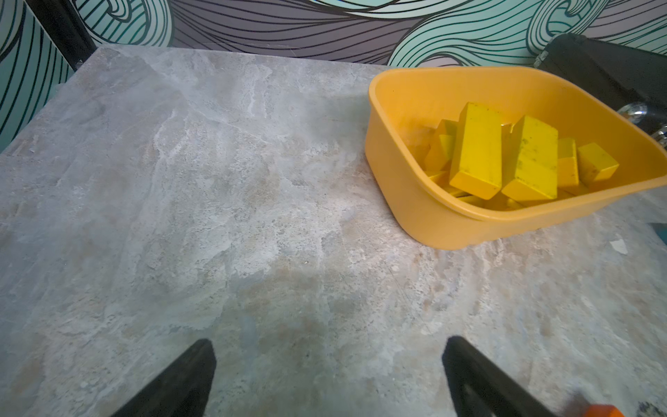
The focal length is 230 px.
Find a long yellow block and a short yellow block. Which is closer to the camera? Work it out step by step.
Long yellow block: at (531, 167), depth ≈ 16.8 cm
Short yellow block: at (568, 171), depth ≈ 19.4 cm
Depths: 16.8 < 19.4
Closer: long yellow block
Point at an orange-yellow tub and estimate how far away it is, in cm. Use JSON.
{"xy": [420, 96], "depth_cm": 23.3}
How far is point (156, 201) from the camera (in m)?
0.18
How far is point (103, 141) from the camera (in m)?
0.21
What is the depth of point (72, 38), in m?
0.30
